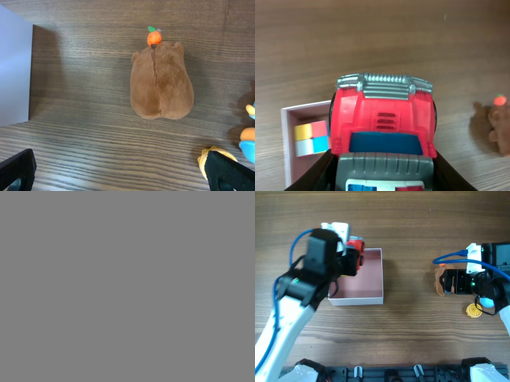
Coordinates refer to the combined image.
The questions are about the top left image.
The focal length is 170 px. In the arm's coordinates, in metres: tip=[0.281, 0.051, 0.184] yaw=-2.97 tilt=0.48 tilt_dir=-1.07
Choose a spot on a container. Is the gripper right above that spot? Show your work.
Container: at (6, 74)
Going straight down, the gripper lands at: (141, 118)
Offset right in the image ≈ -0.213 m
Offset up in the image ≈ 0.071 m
Image right, in the arm's axes = (cos(yaw), sin(yaw)) = (cos(-2.97), sin(-2.97)) = (-0.985, -0.171)
Image up, in the arm's axes = (-sin(yaw), cos(yaw)) = (0.171, -0.985)
Move = offset right × image right + offset up × image up = -0.213 × (-0.985, -0.171) + 0.071 × (0.171, -0.985) = (0.222, -0.034) m
Goal = tip + move = (0.281, 0.051) + (0.222, -0.034) = (0.503, 0.017) m
Length of the move = √(0.222² + (-0.034)²) = 0.225 m
Lined up (within 0.02 m)? 0.225 ≥ 0.02, so no
